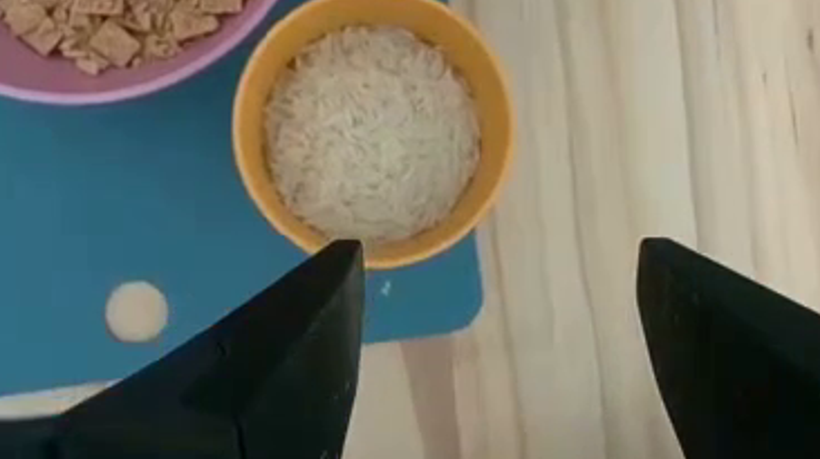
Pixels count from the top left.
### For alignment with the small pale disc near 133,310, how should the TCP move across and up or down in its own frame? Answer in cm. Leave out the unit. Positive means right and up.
[-13.3, -10.8]

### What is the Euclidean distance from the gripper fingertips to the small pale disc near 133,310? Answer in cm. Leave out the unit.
22.8

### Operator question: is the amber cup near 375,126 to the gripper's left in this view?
Yes

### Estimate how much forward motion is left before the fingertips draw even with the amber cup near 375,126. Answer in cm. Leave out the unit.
12.0

